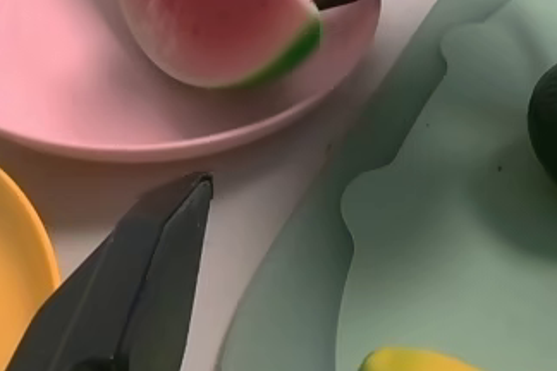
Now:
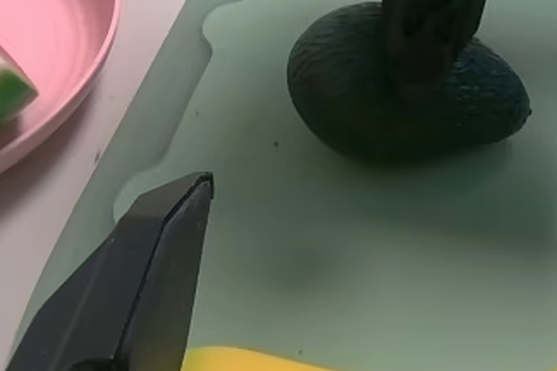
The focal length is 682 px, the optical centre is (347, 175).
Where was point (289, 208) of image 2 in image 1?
[505, 234]
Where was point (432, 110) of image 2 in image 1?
out of view
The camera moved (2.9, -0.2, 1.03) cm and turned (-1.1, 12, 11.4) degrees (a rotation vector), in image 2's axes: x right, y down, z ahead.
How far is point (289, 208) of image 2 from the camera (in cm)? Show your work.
In image 1: (505, 234)
Lens distortion: small
With the camera's turn undone = (505, 234) rotated by (1.1, -12, -11.4) degrees = (367, 202)
Disparity in x = 367 − 289 = 78 px
Pixels from centre = 367 − 347 = 20 px
Depth = (focal length × move right − pixels from centre × move ahead) ÷ disparity = (682 × 2.9 − 20 × 1.03) ÷ 78 = (1977.8 − 20.6) ÷ 78 = 1957.2 ÷ 78 = 25.1 cm
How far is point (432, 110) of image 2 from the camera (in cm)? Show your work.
In image 1: out of view, so can't triangulate
Estimated depth ≈ 23.7 cm
